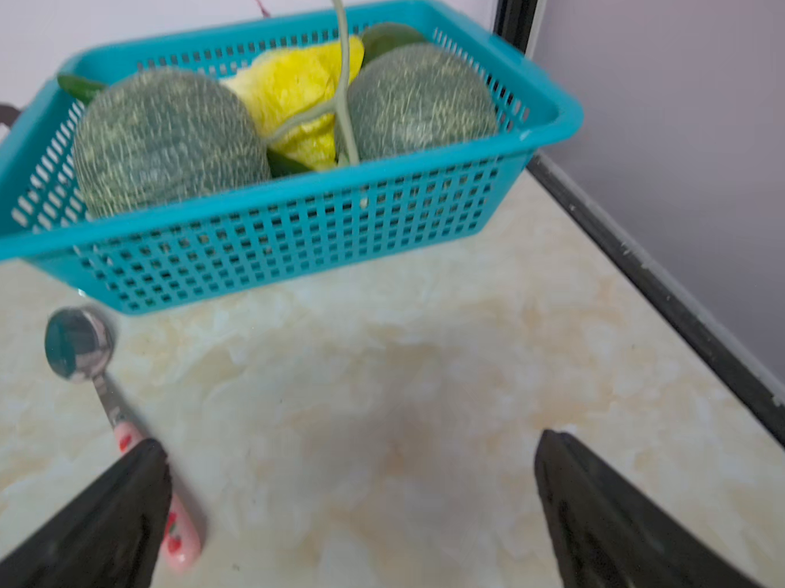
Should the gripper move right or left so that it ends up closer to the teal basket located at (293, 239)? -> left
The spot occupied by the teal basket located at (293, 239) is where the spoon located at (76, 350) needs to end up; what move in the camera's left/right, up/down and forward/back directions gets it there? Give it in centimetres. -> right by 13.4 cm, up by 6.4 cm and forward by 0.3 cm
